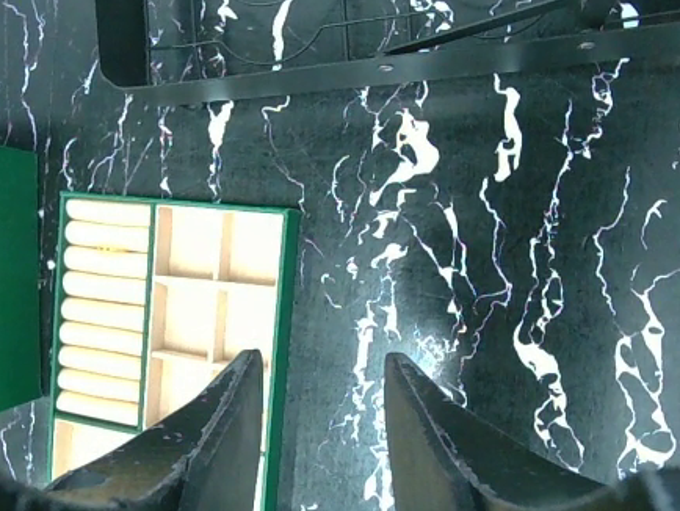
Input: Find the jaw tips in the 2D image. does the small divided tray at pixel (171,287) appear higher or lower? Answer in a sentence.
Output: The small divided tray at pixel (171,287) is higher in the 2D image.
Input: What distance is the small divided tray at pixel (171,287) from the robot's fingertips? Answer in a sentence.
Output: The fingertips are 10.4 inches from the small divided tray at pixel (171,287).
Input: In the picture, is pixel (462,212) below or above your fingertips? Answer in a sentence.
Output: Pixel (462,212) appears above the fingertips in the picture.
